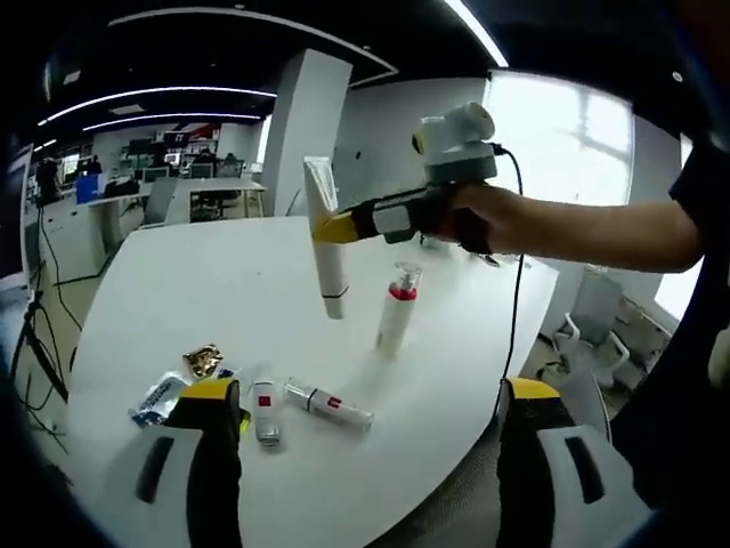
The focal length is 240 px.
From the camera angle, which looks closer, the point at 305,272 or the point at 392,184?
the point at 305,272

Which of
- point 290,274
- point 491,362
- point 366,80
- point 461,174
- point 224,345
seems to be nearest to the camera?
point 461,174

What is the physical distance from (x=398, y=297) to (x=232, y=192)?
3377 mm

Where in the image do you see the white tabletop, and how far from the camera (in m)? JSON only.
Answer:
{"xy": [171, 297], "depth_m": 0.401}

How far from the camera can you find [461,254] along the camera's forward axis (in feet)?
3.85

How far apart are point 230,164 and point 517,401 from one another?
428.6cm

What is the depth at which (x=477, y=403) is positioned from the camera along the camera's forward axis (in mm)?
330

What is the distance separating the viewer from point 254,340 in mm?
375

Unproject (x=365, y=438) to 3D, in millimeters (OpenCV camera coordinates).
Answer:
(-7, 211, 256)

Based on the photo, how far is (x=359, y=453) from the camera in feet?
0.77

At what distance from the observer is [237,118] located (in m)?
4.85

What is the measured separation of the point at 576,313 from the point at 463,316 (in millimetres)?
1294

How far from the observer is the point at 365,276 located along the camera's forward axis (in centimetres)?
70.0

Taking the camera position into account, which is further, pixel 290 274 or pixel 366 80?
pixel 366 80

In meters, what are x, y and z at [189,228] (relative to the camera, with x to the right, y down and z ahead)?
(-0.754, -0.185, 0.787)

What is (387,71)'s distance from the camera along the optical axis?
2661mm

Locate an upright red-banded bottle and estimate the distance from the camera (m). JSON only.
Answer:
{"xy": [396, 307], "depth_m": 0.370}

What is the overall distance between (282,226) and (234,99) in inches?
227.71

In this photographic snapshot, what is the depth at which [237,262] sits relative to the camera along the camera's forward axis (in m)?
0.62
